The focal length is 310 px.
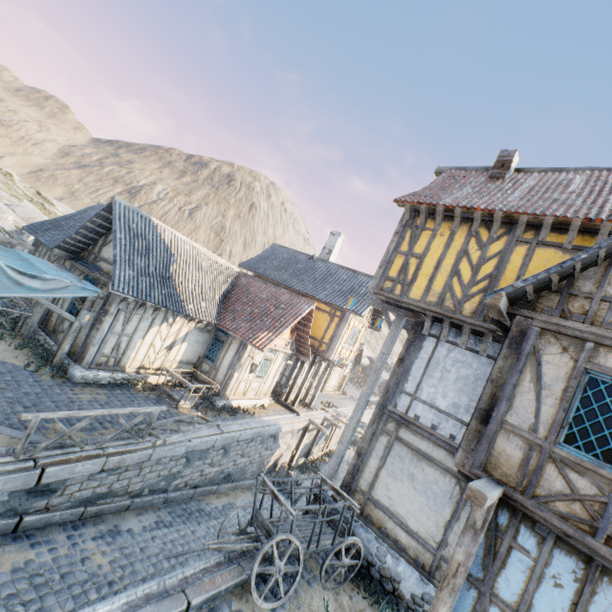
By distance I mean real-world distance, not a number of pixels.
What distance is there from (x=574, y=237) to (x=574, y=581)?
6591 mm

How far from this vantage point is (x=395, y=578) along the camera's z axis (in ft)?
24.0

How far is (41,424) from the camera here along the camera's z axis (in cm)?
775

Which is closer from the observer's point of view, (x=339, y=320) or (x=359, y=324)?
(x=339, y=320)

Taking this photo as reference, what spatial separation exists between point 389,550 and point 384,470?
174 centimetres

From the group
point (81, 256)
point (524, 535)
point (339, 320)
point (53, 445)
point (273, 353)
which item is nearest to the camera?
point (524, 535)

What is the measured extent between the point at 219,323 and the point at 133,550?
28.8ft

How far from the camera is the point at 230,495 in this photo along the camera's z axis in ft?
43.0

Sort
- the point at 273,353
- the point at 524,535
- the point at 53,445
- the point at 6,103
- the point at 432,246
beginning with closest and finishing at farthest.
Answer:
the point at 524,535 → the point at 53,445 → the point at 432,246 → the point at 273,353 → the point at 6,103

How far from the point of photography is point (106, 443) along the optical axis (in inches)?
309

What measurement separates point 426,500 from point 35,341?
14110 mm

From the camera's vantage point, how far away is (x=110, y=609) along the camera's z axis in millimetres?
4574

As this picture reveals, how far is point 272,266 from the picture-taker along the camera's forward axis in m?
22.1

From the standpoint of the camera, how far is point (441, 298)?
8375 mm

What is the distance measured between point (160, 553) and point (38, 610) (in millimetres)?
3045

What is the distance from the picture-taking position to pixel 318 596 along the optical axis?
6562 millimetres

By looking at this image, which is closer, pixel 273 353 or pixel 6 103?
pixel 273 353

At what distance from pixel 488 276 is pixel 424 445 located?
15.4ft

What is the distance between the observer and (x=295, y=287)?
19844 mm

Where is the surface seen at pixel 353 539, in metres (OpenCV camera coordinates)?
(1.08, 5.33, 6.97)

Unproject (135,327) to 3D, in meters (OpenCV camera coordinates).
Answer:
(-6.63, 0.84, 11.89)

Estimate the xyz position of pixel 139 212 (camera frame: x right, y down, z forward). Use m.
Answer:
(-6.77, -3.78, 12.41)

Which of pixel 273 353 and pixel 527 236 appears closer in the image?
pixel 527 236
